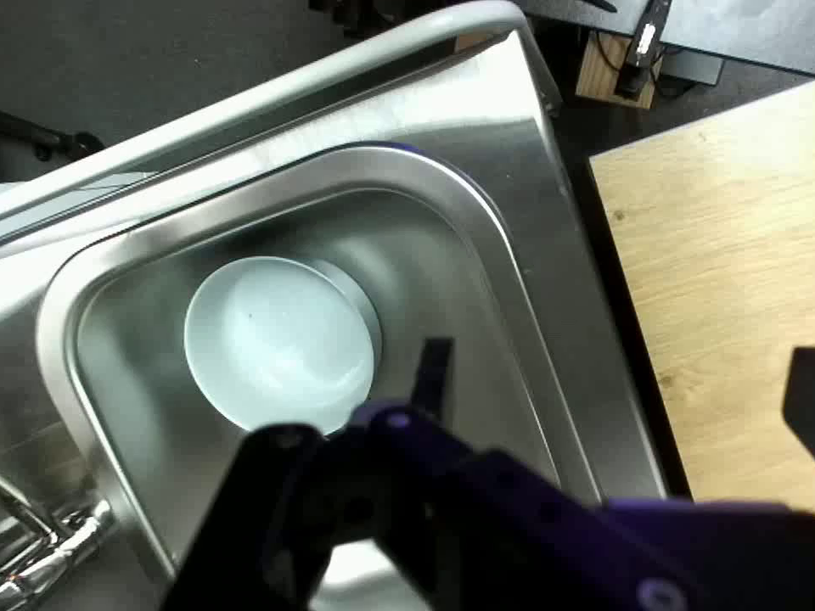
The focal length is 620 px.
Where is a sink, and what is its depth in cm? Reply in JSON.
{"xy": [431, 255], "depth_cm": 57.8}
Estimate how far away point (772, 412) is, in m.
0.429
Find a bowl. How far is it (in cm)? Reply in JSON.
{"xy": [278, 344], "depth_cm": 61.3}
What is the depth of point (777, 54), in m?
0.445
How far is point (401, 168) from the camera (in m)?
0.406
